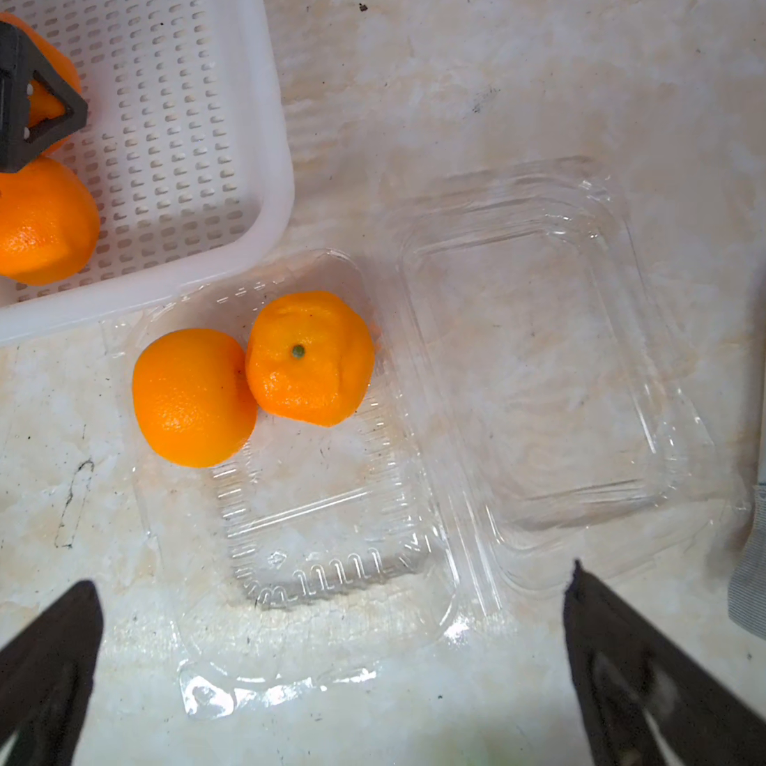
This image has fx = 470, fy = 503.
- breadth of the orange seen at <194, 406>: 62 millimetres
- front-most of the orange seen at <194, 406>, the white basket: the orange
